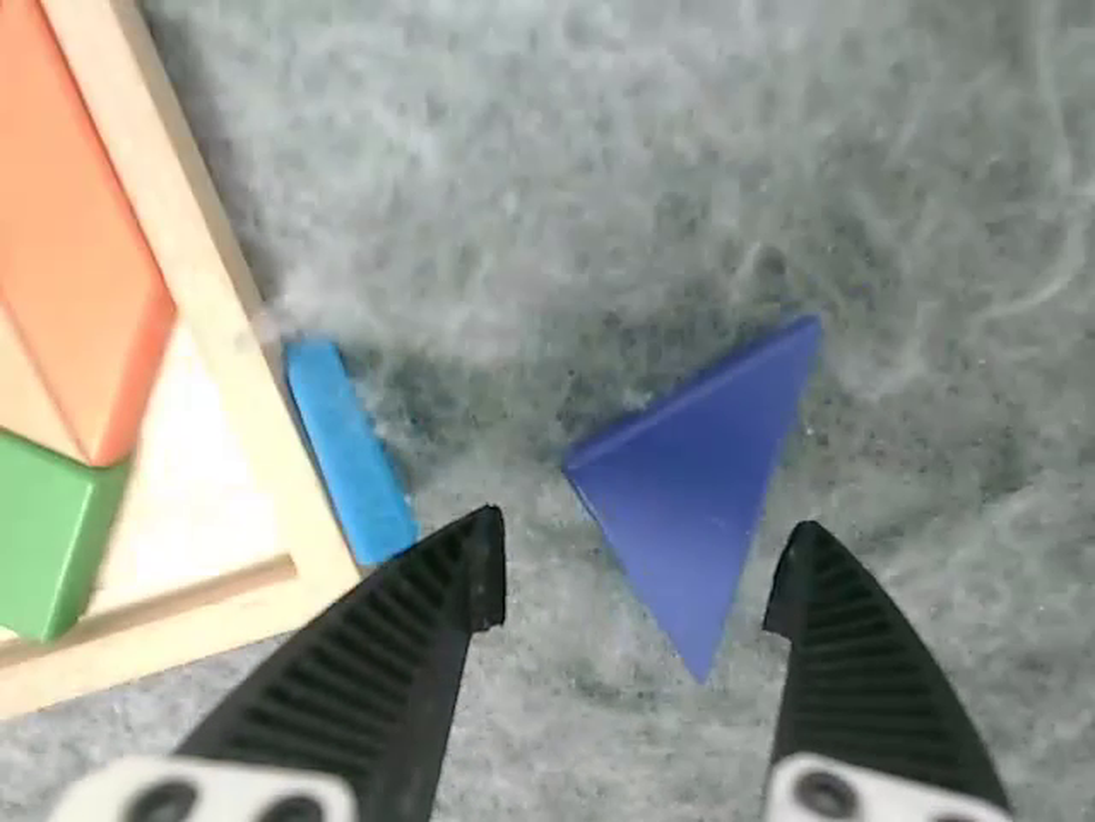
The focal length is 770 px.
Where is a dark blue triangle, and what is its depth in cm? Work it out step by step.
Position in the image: (674, 478)
Edge pixels: (586, 441), (764, 501)
Apparent size = sqrt((764 - 586)^2 + (501 - 441)^2) = 188 px
Physical size ≈ 3.2 cm
Depth = focal length * physical size / apparent size = 770 * 3.2 / 188 = 13.1 cm
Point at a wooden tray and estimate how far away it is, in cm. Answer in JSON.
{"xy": [226, 555], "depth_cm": 14.2}
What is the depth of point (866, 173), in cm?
12.3
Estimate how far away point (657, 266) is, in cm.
12.8
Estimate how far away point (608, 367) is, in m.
0.13
